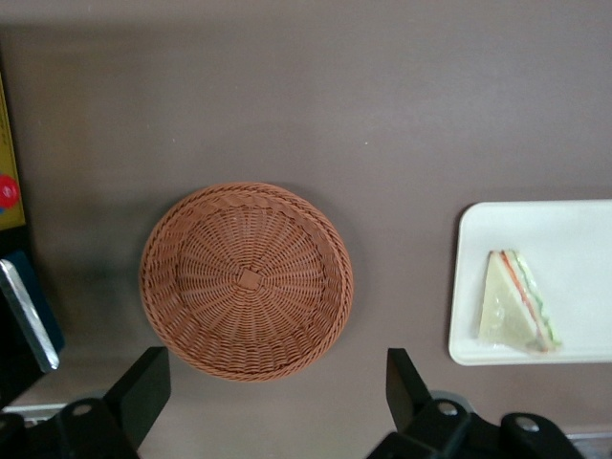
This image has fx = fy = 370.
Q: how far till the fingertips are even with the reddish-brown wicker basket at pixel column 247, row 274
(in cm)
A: Close to 37.3 centimetres.
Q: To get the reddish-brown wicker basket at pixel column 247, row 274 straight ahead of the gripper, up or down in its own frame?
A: Move down.
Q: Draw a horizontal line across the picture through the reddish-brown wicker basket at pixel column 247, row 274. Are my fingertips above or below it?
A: In the picture, the fingertips are below the reddish-brown wicker basket at pixel column 247, row 274.
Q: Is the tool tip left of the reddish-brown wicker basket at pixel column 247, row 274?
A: No.
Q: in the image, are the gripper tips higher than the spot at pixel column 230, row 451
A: Yes.
